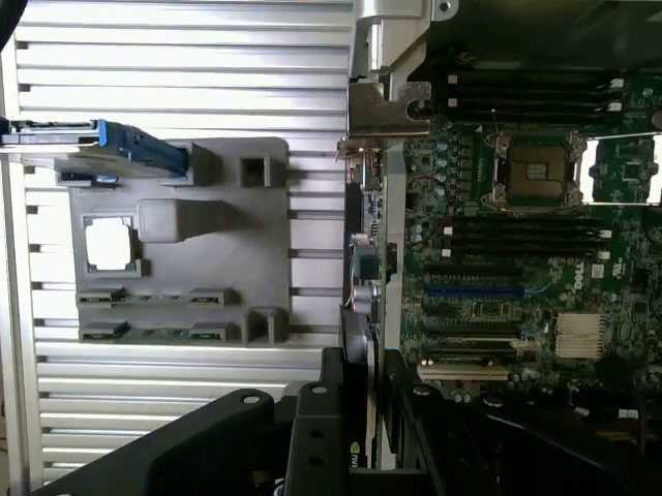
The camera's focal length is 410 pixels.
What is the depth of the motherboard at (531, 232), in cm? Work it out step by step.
Actual size ≈ 30.4 cm
Edges: (531, 73), (531, 388)
Size in pixels = 388 - 73 = 315 px
Distance from the camera = focal length * actual size / size in pixels = 410 * 30.4 / 315 = 39.6 cm
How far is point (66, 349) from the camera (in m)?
0.428
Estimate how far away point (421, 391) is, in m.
0.111
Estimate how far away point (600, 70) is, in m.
0.366
